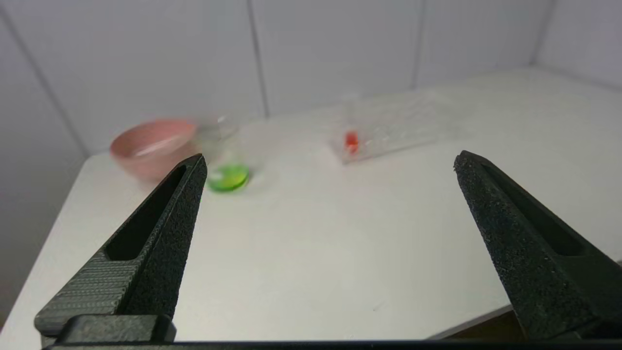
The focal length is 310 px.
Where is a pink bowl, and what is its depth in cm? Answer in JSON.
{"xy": [154, 145], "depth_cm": 60.8}
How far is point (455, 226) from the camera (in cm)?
43.2
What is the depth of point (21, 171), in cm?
65.9
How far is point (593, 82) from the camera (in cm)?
74.5
